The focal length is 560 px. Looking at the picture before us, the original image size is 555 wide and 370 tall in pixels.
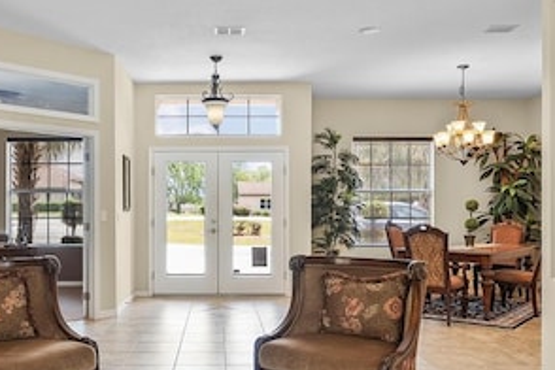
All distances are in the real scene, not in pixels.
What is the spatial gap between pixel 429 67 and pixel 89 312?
16.1 feet

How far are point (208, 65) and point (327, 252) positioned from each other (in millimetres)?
3082

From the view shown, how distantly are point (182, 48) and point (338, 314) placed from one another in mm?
3827

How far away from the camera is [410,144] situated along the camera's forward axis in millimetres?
8909

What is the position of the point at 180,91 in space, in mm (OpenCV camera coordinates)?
(-1356, -1261, 7690)

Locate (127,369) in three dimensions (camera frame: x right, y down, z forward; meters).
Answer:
(-1.14, 1.39, 4.03)

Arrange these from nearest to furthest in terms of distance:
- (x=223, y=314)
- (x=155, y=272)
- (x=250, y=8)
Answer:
(x=250, y=8) → (x=223, y=314) → (x=155, y=272)

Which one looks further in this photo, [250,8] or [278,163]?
[278,163]

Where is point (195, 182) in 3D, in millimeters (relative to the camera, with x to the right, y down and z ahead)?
(-1163, -26, 7732)

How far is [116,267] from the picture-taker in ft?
20.1

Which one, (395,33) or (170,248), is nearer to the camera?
(395,33)

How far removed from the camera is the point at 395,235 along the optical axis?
707 cm

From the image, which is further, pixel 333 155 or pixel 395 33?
pixel 333 155

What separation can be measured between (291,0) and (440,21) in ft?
5.03

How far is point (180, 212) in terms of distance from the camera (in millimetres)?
7700

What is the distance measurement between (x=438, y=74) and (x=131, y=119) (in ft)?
13.0

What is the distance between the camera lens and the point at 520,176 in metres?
8.27

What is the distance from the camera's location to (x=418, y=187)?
889cm

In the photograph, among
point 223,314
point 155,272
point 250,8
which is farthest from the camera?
point 155,272

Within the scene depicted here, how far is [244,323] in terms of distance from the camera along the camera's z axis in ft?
19.1

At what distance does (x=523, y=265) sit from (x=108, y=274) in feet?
17.3

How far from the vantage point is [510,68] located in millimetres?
7273

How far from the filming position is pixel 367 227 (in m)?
8.75
